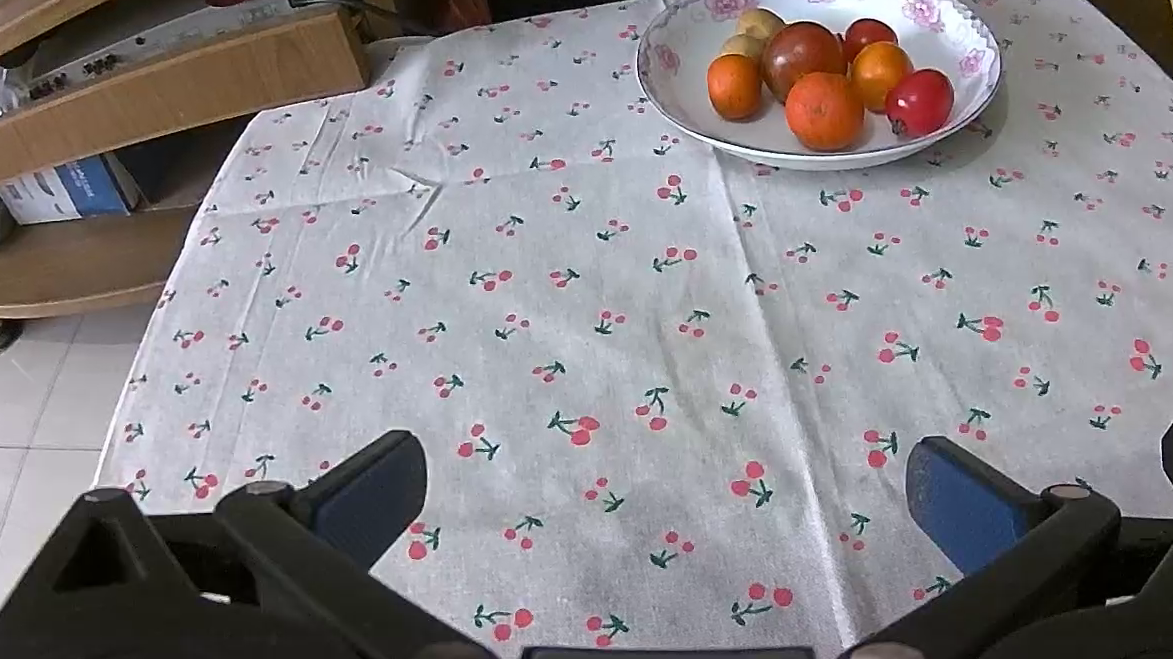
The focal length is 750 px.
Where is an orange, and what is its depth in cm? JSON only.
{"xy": [823, 107], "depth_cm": 31.8}
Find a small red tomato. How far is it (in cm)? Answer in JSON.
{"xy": [918, 107], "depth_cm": 31.5}
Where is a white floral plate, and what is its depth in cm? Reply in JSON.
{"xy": [940, 31], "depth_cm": 37.3}
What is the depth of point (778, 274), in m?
0.302
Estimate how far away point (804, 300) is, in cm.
29.0
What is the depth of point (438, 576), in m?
0.224
